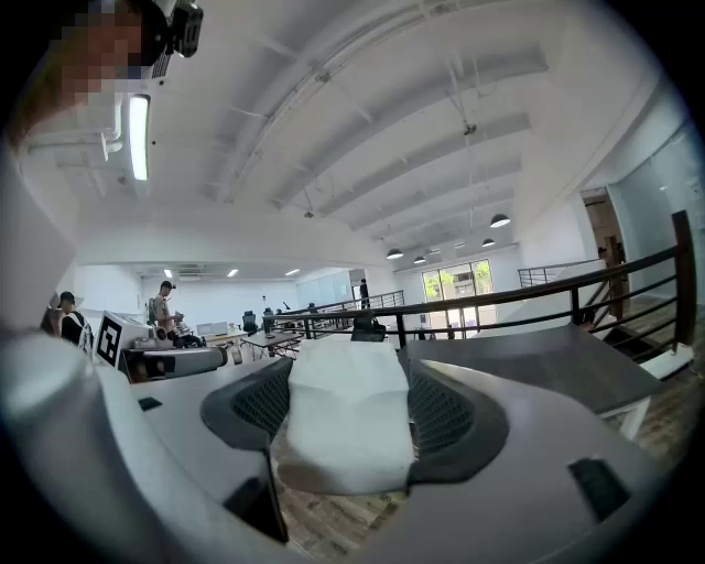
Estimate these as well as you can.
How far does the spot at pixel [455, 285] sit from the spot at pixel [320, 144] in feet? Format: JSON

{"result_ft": 22.0}

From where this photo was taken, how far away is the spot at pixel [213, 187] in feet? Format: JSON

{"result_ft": 7.9}

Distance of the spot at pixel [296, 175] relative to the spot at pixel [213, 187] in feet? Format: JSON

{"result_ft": 5.6}

